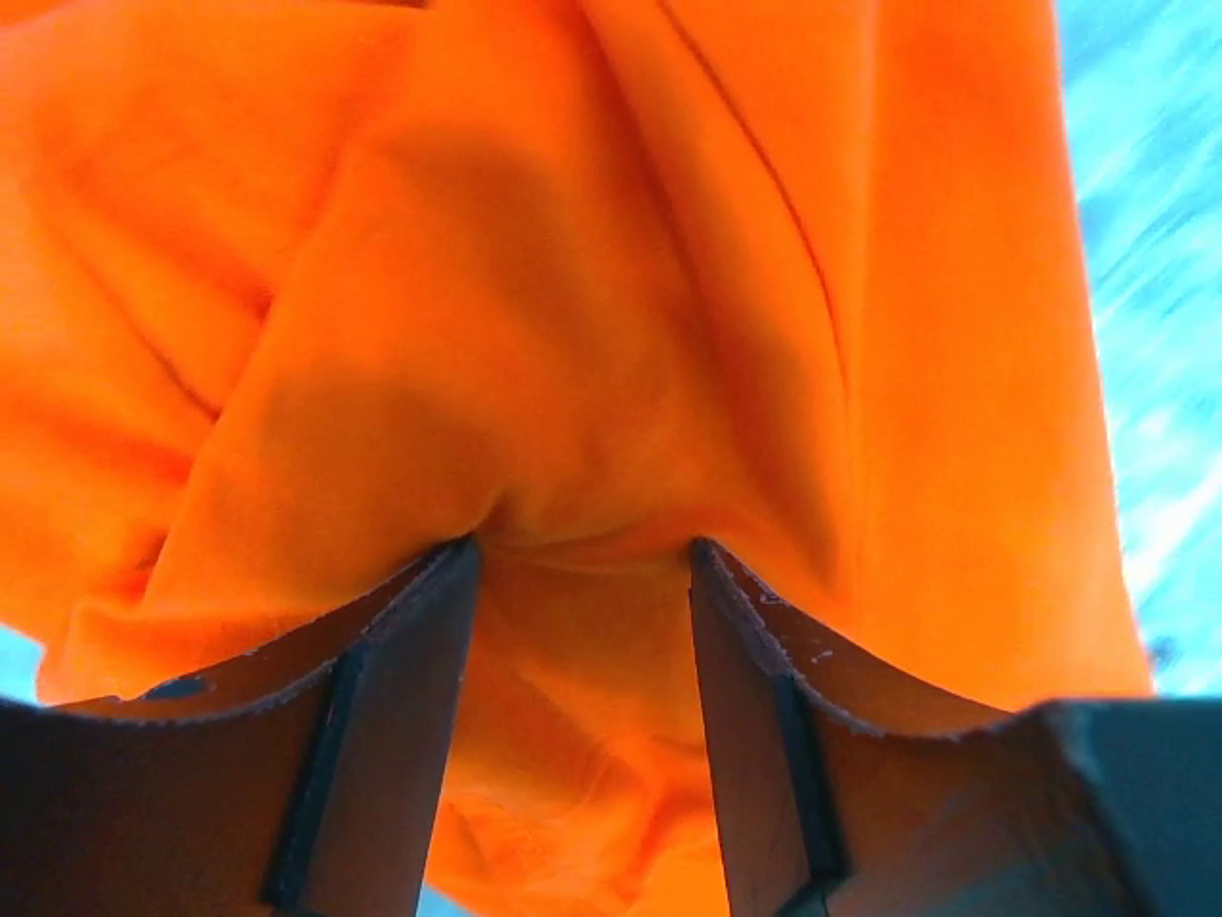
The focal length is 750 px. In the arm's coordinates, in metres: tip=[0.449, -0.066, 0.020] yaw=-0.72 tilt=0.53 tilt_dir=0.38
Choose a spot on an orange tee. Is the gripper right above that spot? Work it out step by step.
Orange tee: at (592, 285)
Going straight down, the gripper lands at: (578, 552)
Error right in the image ≈ 0.003 m
Error up in the image ≈ 0.053 m
Image right, in the arm's axes = (cos(yaw), sin(yaw)) = (cos(-0.72), sin(-0.72)) = (0.752, -0.659)
Image up, in the arm's axes = (-sin(yaw), cos(yaw)) = (0.659, 0.752)
Move = error right × image right + error up × image up = 0.003 × (0.752, -0.659) + 0.053 × (0.659, 0.752) = (0.037, 0.038) m
Target = tip + move = (0.449, -0.066) + (0.037, 0.038) = (0.486, -0.028) m
Distance to move = √(0.037² + 0.038²) = 0.053 m
Lined up (within 0.02 m)? 0.053 ≥ 0.02, so no
